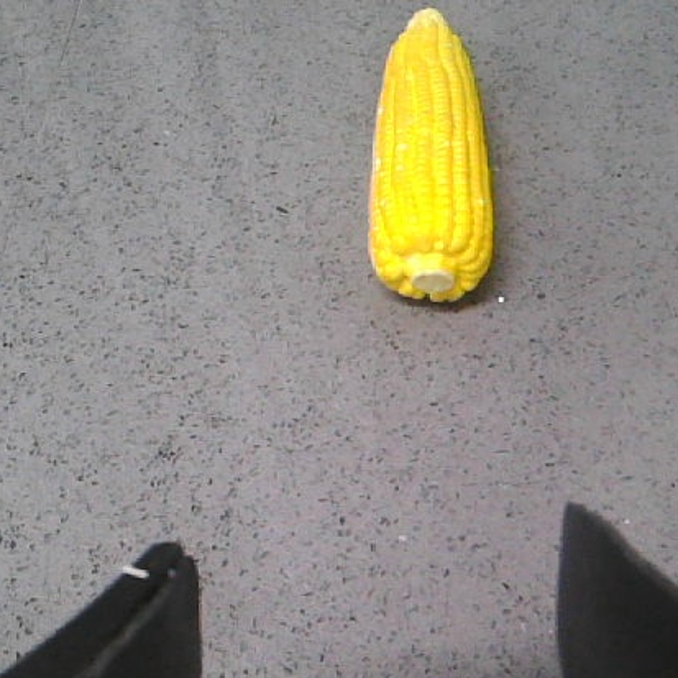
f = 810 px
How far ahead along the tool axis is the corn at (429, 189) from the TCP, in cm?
Approx. 22.9 cm.
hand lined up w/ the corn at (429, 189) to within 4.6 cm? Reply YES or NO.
YES.
